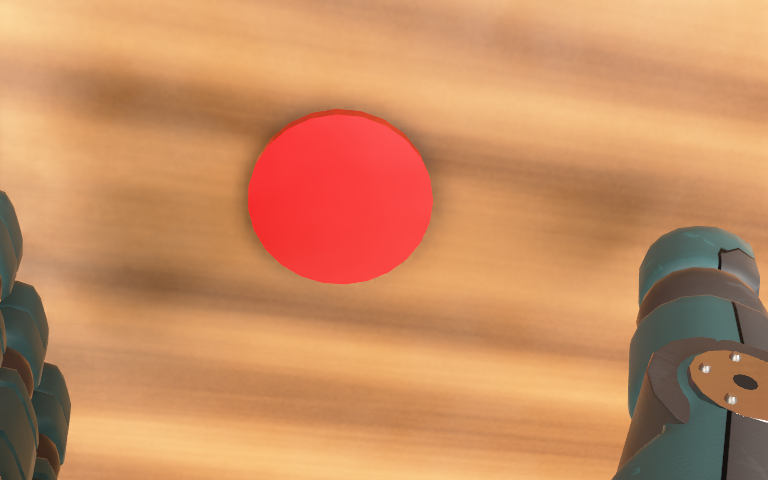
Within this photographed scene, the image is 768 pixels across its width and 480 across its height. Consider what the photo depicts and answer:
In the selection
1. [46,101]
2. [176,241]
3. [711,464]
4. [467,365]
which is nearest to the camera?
[711,464]

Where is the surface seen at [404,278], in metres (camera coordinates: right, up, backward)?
(0.007, -0.013, -0.213)

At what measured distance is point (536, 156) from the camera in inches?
7.71

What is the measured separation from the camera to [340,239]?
19.8 centimetres

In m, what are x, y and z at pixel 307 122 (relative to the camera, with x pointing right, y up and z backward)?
(-0.022, 0.033, -0.181)

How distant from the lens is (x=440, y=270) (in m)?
0.212

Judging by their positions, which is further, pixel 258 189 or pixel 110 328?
pixel 110 328

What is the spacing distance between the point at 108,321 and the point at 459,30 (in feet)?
0.483

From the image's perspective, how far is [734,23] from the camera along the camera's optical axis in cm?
18.1

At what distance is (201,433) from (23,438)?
106 mm

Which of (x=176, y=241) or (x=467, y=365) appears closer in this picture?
(x=176, y=241)

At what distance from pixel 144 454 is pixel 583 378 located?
0.551 feet

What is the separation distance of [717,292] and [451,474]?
0.147 metres

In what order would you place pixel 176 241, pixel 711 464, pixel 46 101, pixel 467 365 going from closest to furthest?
pixel 711 464
pixel 46 101
pixel 176 241
pixel 467 365

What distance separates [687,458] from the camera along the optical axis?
9.8 centimetres

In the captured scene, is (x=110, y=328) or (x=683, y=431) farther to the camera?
(x=110, y=328)

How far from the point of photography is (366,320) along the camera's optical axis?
0.720 feet

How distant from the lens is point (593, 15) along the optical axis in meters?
0.178

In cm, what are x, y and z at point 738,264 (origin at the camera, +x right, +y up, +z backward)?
(8.7, -0.6, -15.7)

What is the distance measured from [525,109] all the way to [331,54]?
5.9cm

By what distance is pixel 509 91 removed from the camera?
0.610 feet

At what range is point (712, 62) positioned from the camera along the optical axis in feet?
0.609

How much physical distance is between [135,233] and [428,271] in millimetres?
95
